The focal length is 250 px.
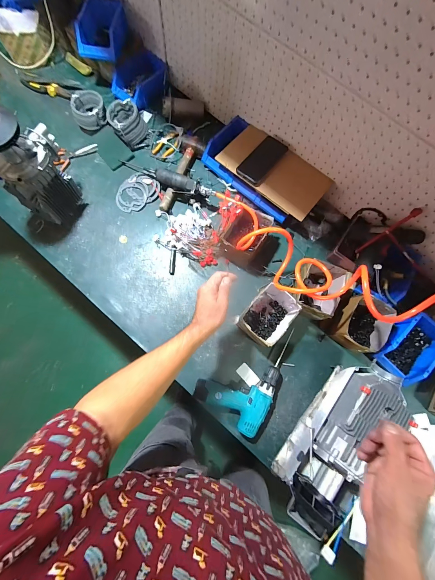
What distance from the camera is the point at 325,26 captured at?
1.646 feet

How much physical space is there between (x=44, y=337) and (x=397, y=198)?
1707mm

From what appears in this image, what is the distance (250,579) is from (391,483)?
22.0 centimetres

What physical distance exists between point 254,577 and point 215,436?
1.177m

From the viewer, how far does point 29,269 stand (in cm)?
148.2

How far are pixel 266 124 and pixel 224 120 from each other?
18.7cm

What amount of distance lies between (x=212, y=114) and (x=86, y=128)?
0.436 meters

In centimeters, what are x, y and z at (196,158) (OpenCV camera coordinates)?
(-7.0, -44.8, 84.4)

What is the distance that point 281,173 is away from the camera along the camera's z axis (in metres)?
0.756

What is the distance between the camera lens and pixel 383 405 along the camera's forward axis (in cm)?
52.7

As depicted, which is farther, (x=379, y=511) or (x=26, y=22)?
(x=26, y=22)

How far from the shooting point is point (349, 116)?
0.591m

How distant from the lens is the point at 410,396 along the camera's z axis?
704 millimetres

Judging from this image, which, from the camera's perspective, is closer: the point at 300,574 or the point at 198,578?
the point at 198,578

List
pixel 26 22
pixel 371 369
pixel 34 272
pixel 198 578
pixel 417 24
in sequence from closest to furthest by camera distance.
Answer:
pixel 198 578 < pixel 417 24 < pixel 371 369 < pixel 26 22 < pixel 34 272

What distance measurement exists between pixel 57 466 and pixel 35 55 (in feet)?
4.254

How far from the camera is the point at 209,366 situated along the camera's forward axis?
705 millimetres

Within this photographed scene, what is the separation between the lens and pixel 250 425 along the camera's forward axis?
63.1 centimetres

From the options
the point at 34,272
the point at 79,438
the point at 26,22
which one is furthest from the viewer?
the point at 34,272

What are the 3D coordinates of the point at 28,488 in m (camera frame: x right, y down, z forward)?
(-0.153, 0.161, 0.200)

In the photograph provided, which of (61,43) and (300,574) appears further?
(61,43)

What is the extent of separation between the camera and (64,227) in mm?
758

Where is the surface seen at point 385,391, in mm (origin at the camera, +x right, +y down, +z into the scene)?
(360, 218, 532)
